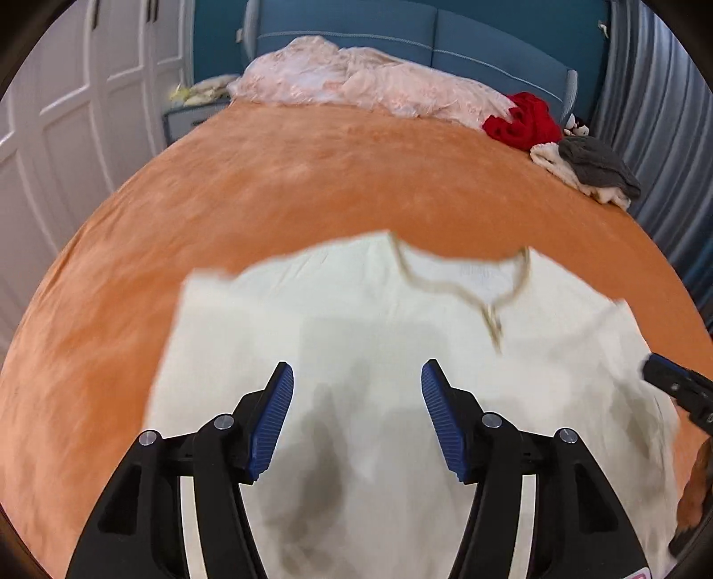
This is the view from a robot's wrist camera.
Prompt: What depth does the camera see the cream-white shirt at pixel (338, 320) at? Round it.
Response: 8 inches

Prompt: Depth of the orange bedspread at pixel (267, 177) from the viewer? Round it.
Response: 15 inches

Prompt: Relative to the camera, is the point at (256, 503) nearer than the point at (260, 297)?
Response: yes

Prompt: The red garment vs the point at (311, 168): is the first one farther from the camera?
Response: yes

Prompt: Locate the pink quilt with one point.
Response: (364, 80)

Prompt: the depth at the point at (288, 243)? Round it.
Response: 11 inches

